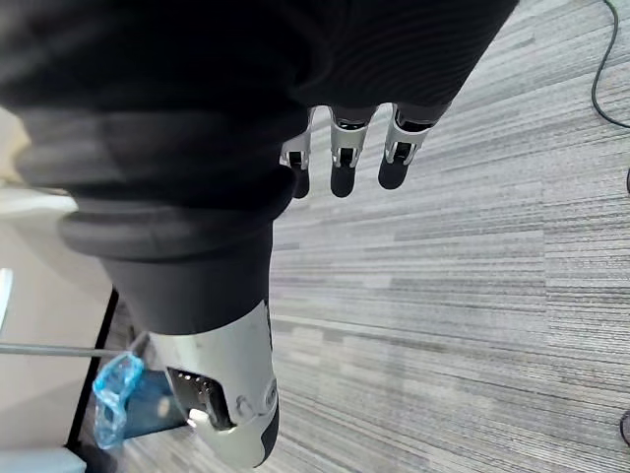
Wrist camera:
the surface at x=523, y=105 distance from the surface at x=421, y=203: 11 inches
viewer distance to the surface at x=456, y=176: 26 inches
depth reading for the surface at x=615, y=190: 19 inches
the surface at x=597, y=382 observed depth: 17 inches
